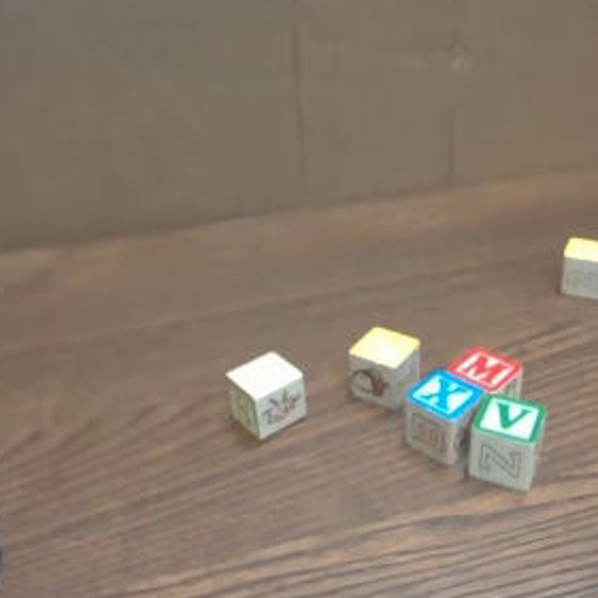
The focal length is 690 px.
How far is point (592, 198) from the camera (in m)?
0.630
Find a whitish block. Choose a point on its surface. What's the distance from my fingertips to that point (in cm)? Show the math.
Where the fingertips would meet: at (341, 531), depth ≈ 9.5 cm
Whitish block: at (267, 379), depth ≈ 36.2 cm
Ahead = object depth - fingertip depth = 36.2 - 9.5 = 26.7 cm
Right of the fingertips ≈ -4.1 cm
Down from the fingertips ≈ 1.5 cm
Total distance = √(ahead² + right² + down²) = √(26.7² + (-4.1)² + 1.5²) = 27.1 cm
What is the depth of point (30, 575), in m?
0.090
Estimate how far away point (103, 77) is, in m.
0.555
